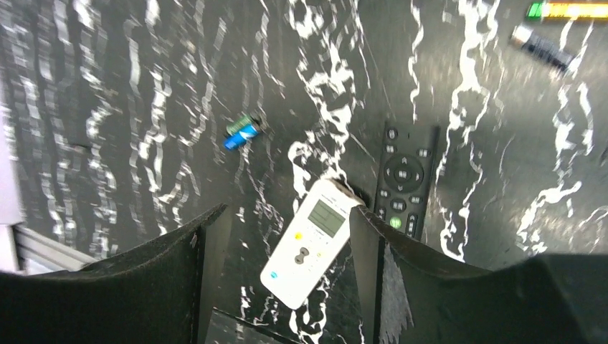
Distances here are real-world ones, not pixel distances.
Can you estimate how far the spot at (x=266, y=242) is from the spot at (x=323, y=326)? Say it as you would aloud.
Ten centimetres.

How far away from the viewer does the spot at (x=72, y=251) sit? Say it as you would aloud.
Fifty-two centimetres.

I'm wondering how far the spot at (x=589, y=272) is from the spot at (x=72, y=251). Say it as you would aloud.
Sixty-five centimetres.

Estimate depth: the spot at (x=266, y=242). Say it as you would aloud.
Thirty-three centimetres.

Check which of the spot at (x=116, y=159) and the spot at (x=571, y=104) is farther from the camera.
The spot at (x=116, y=159).

